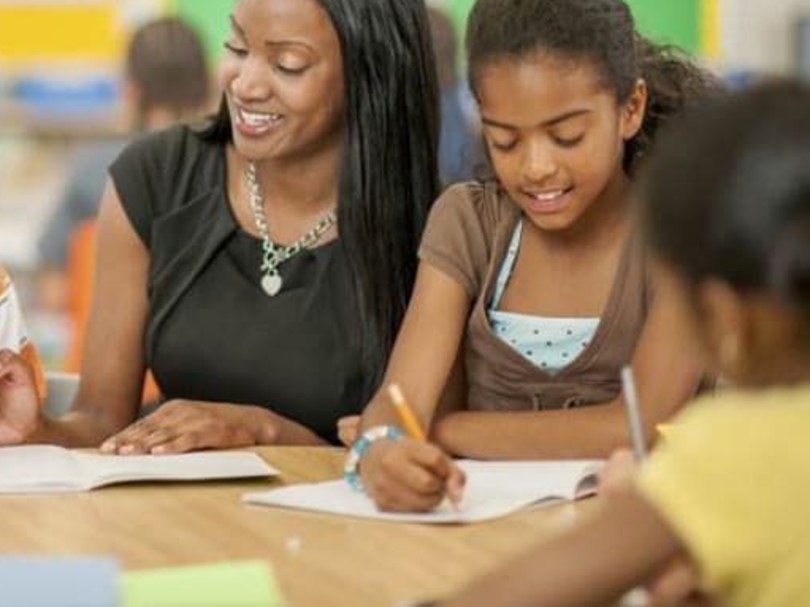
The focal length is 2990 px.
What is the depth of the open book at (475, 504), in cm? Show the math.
Edge pixels: (250, 493), (588, 490)
Actual span ≈ 26.3 cm
Span in the image = √((588 − 250)² + (493 − 490)²) = 338 px
Depth = focal length × actual span ÷ span in the image = 2990 × 26.3 ÷ 338 = 232.7 cm
